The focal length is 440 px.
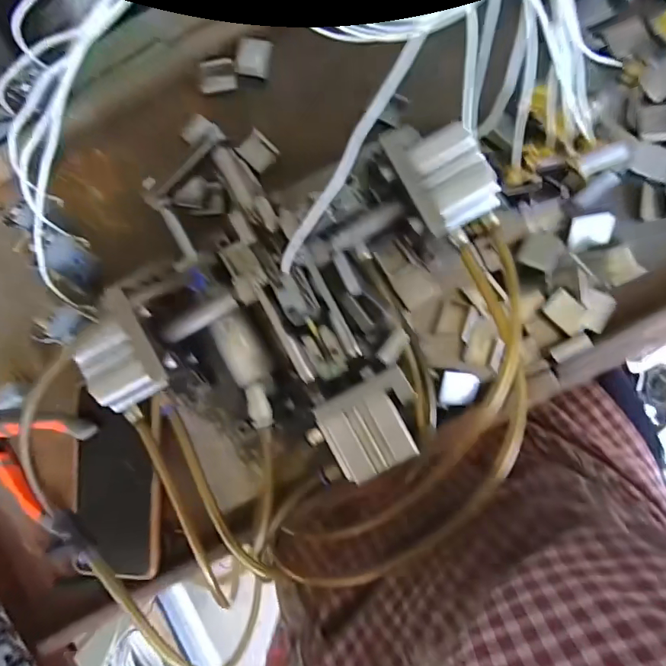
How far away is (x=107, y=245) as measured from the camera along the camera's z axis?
403 millimetres

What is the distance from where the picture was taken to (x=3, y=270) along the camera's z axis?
423 millimetres

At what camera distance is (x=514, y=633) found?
0.222 metres

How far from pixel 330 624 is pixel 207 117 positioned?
43.6 cm

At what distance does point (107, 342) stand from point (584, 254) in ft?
1.255

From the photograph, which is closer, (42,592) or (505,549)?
(505,549)

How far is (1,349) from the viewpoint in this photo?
42.9cm

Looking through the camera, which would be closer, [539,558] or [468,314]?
[539,558]

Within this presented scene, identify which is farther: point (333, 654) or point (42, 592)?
point (42, 592)

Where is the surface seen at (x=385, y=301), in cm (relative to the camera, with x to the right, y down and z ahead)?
(4.1, -2.4, 34.2)

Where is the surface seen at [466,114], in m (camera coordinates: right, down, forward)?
(0.094, -0.154, 0.313)

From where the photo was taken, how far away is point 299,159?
1.268 ft

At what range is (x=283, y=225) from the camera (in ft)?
1.004

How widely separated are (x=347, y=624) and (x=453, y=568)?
10.0 centimetres

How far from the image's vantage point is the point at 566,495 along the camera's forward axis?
1.146 ft

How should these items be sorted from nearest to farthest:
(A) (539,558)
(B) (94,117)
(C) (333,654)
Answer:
(A) (539,558)
(C) (333,654)
(B) (94,117)

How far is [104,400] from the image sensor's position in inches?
12.34

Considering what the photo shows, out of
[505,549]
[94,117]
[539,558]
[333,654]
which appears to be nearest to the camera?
[539,558]

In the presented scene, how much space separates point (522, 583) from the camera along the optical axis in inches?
9.74

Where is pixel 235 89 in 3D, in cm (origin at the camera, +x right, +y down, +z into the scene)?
(-8.6, -21.3, 38.9)

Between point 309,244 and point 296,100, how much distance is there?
0.540 ft

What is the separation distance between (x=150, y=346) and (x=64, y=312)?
0.104 metres

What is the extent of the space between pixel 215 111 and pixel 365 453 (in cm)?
31.5
